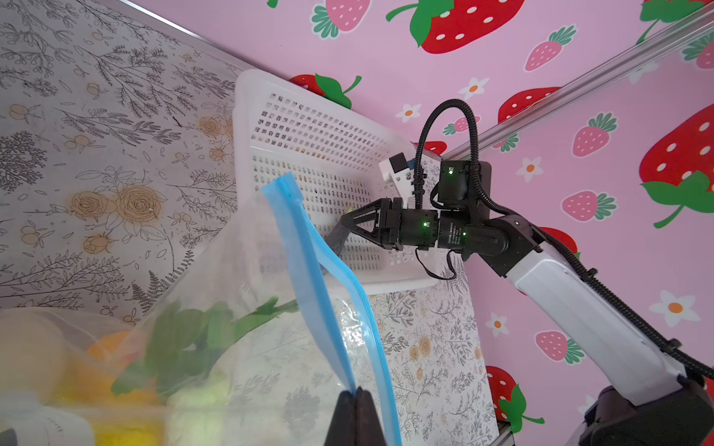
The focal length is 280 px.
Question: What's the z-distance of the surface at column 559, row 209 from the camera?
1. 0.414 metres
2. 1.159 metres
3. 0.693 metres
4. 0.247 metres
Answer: 3

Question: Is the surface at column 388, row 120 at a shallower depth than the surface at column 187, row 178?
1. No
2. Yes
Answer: 1

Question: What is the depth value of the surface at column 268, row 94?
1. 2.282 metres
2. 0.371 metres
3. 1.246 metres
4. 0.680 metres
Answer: 2

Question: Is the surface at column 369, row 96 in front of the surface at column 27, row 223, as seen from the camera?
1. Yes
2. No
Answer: 2

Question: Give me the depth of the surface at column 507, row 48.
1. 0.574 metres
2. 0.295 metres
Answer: 1

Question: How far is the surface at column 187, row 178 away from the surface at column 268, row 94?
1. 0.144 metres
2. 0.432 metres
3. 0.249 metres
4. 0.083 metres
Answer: 1

